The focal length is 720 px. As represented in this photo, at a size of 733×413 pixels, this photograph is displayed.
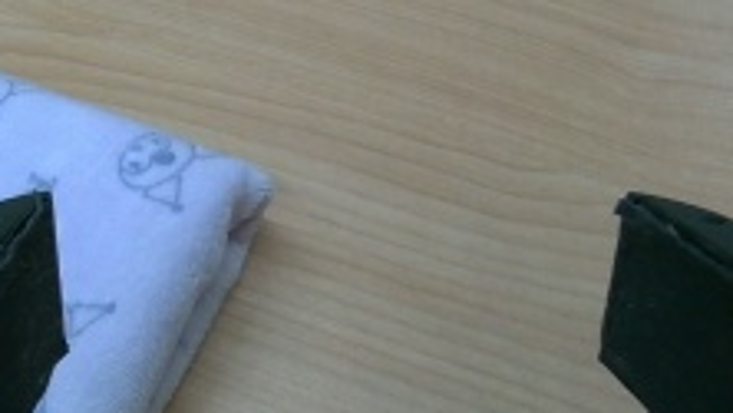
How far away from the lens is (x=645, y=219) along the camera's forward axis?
9.1 cm

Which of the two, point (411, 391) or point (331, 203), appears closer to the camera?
point (411, 391)

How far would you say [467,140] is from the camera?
0.213m

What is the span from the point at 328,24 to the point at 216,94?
4.9 cm

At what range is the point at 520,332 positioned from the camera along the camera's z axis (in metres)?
0.176

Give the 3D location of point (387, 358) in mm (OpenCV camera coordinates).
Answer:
(4, 35, 170)

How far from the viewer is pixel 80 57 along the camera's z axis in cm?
23.1

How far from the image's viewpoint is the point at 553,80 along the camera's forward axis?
23.0cm

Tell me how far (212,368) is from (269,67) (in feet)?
0.345

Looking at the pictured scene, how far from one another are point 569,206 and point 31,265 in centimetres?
15.0

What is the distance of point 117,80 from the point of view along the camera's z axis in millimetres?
224

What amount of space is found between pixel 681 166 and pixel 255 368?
129 millimetres

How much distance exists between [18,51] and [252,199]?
0.123m

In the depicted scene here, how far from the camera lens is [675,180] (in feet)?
0.679

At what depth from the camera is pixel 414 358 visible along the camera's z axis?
0.170 m

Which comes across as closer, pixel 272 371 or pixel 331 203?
pixel 272 371

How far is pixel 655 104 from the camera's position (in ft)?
0.738

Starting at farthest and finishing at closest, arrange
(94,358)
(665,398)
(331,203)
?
(331,203) > (94,358) > (665,398)

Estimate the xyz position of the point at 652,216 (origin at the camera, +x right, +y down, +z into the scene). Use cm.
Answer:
(3.4, 0.1, 9.2)

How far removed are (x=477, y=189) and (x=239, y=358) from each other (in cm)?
8.0

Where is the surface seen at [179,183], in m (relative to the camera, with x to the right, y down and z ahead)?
(-0.043, -0.005, 0.162)

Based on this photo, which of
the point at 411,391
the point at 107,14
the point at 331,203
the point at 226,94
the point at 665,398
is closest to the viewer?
the point at 665,398

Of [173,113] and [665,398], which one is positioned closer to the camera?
[665,398]
